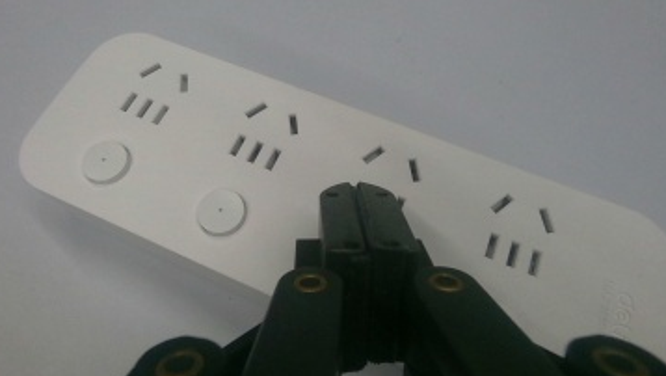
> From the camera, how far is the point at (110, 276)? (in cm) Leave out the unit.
14.1
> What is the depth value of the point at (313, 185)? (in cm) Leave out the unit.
12.4
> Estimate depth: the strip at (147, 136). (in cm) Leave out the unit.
12.8
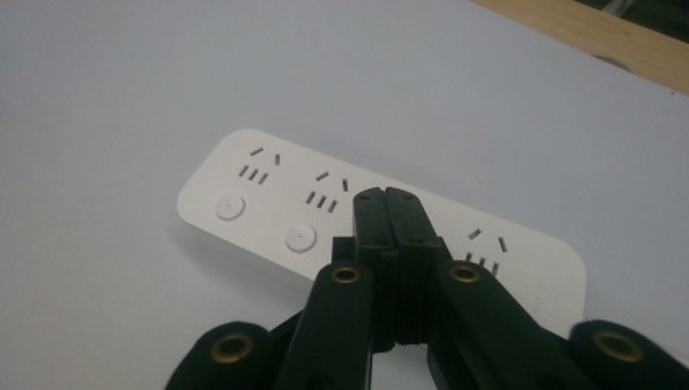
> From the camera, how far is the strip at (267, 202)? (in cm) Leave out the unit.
18.2
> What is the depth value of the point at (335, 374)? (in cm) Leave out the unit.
4.9
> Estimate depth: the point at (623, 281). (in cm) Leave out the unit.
19.0
